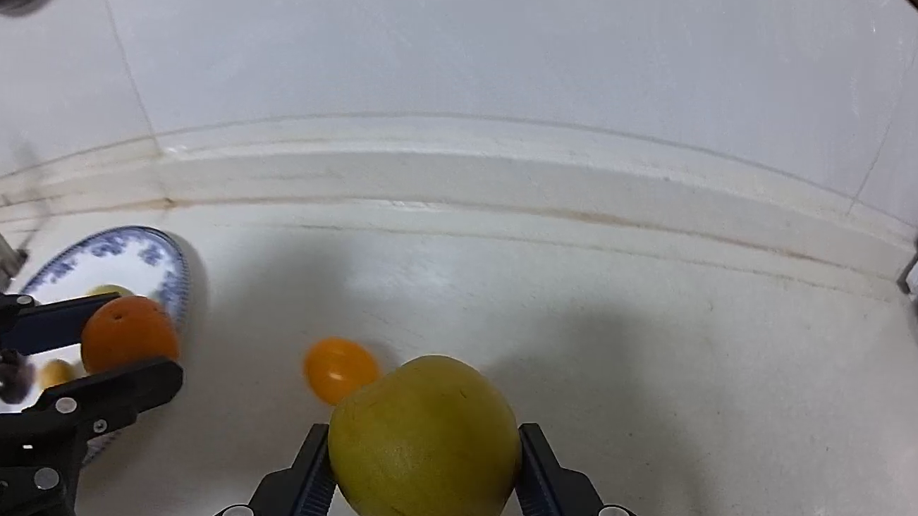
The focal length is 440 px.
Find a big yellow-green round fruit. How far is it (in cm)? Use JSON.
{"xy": [424, 445], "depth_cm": 9.0}
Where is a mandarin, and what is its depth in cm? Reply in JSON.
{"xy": [341, 369], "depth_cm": 18.1}
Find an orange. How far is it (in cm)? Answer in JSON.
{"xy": [130, 329], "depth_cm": 12.5}
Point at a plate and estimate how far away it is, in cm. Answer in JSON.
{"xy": [172, 262], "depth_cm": 25.2}
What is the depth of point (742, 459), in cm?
16.6
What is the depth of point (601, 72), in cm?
20.6
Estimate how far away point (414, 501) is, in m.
0.09
